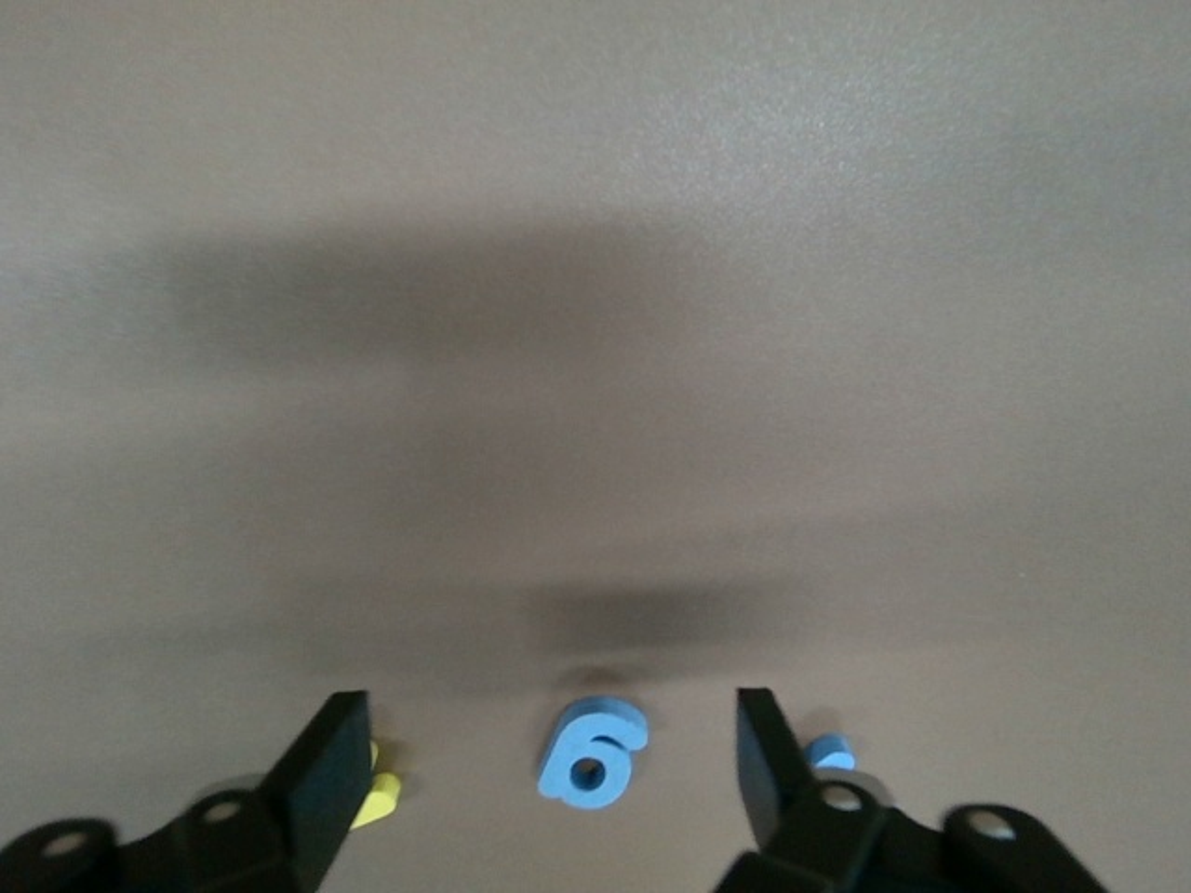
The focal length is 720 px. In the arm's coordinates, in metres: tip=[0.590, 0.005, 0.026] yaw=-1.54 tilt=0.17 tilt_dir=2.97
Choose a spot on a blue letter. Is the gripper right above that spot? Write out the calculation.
Blue letter: pixel (590, 752)
Spot straight below the gripper: (562, 638)
Error right in the picture ≈ 0.007 m
Error up in the picture ≈ -0.032 m
Picture right, in the arm's axes = (cos(yaw), sin(yaw)) = (cos(-1.54), sin(-1.54)) = (0.031, -1.000)
Picture up, in the arm's axes = (-sin(yaw), cos(yaw)) = (1.000, 0.031)
Move = error right × picture right + error up × picture up = 0.007 × (0.031, -1.000) + (-0.032) × (1.000, 0.031) = (-0.032, -0.008) m
Target = tip + move = (0.590, 0.005) + (-0.032, -0.008) = (0.558, -0.003) m
Length of the move = √((-0.032)² + (-0.008)²) = 0.033 m
Lined up (within 0.02 m)? 0.033 ≥ 0.02, so no
